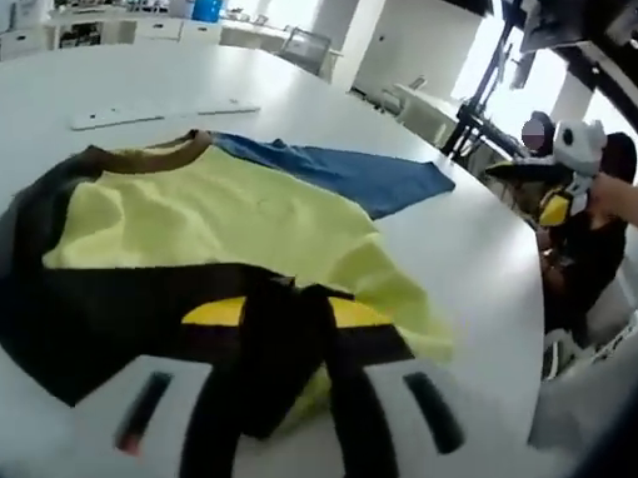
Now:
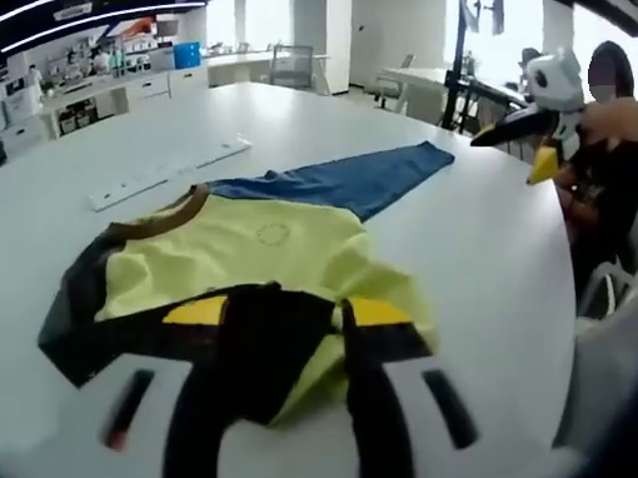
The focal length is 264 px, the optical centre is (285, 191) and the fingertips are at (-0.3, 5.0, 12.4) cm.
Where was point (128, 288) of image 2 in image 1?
[92, 230]
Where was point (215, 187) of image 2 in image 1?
[218, 138]
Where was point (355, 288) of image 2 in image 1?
[374, 292]
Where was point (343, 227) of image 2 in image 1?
[354, 220]
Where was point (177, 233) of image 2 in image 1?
[164, 177]
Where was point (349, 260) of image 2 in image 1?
[366, 260]
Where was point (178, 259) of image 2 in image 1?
[161, 209]
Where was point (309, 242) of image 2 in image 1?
[316, 228]
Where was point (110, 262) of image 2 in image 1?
[78, 191]
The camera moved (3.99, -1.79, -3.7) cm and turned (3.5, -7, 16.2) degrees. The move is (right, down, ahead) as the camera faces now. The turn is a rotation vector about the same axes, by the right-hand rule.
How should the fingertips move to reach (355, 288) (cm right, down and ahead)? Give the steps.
In image 1: (374, 292)
Lens distortion: large, but it has little effect on this depth
Corrected for the turn = (374, 292) rotated by (-3.5, 7, -16.2) degrees = (444, 281)
Parallax in x = 444 - 355 = 89 px
Pixels from centre = 444 - 285 = 159 px
Depth = (focal length * move right - pixels from centre * move ahead) / parallax = (264 * 3.99 - 159 * (-3.7)) / 89 = (1053.36 - (-588.3)) / 89 = 1641.66 / 89 = 18.4 cm
Right of the camera ~ 5.3 cm
Down from the camera ~ 7.3 cm
From the fingertips = (right, down, depth) - fingertips = (5.3, 7.3, 18.4) - (-0.3, 5.0, 12.4) = (5.6, 2.3, 6.0) cm
Would the fingertips close on that exact spot? no
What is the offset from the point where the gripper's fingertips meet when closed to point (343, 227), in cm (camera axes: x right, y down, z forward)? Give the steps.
In image 1: (354, 220)
Lens distortion: small
Corrected for the turn = (354, 220) rotated by (-3.5, 7, -16.2) degrees = (398, 212)
Parallax in x = 398 - 343 = 55 px
Pixels from centre = 398 - 285 = 113 px
Depth = (focal length * move right - pixels from centre * move ahead) / parallax = (264 * 3.99 - 113 * (-3.7)) / 55 = (1053.36 - (-418.1)) / 55 = 1471.46 / 55 = 26.8 cm
Right of the camera = (x - centre x) * depth / focal length = (343 - 285) * 26.8 / 264 = 5.9 cm
Down from the camera = (y - centre y) * depth / focal length = (227 - 191) * 26.8 / 264 = 3.7 cm
From the fingertips = (right, down, depth) - fingertips = (5.9, 3.7, 26.8) - (-0.3, 5.0, 12.4) = (6.2, -1.3, 14.4) cm
Would the fingertips close on that exact spot? no
